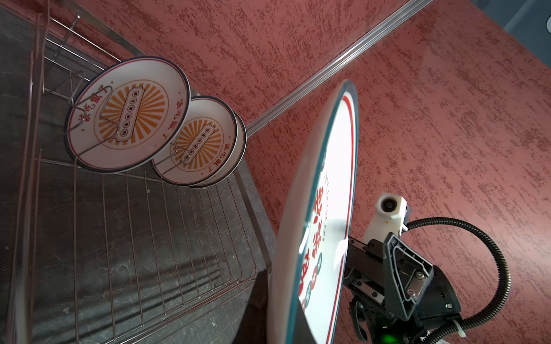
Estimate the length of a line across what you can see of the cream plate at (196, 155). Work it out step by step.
True size ≈ 17.1 cm
Edges: (174, 184), (226, 104)
Apparent size = √((226 - 174)² + (184 - 104)²) = 95 px
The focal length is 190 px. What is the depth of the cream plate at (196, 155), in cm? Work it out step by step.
Depth = focal length · true size / apparent size = 190 · 17.1 / 95 = 34.2 cm
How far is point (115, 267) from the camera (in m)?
0.255
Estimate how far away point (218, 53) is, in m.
0.528
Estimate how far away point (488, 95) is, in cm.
59.0
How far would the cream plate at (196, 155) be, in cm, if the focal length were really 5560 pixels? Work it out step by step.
Depth = focal length · true size / apparent size = 5560 · 17.1 / 95 = 1000.8 cm
